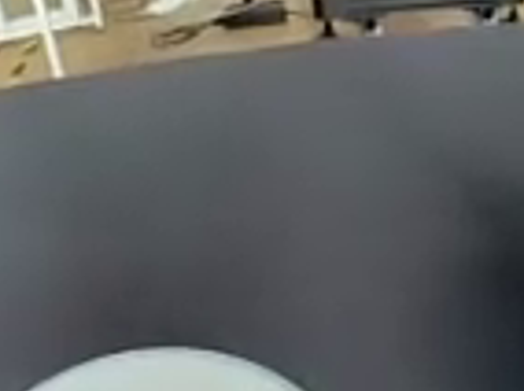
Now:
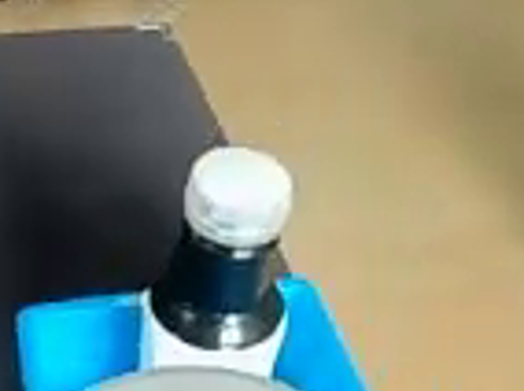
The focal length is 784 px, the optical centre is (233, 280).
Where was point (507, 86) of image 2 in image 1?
out of view
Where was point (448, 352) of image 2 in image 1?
out of view
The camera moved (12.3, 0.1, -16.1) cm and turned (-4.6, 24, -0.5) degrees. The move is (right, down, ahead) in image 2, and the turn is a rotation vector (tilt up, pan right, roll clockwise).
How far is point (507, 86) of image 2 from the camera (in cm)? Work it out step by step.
Same point in image 1: out of view, so can't triangulate
Depth by eye ≈ 242.1 cm
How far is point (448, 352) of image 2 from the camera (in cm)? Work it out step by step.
Same point in image 1: out of view, so can't triangulate
Depth by eye ≈ 159.5 cm
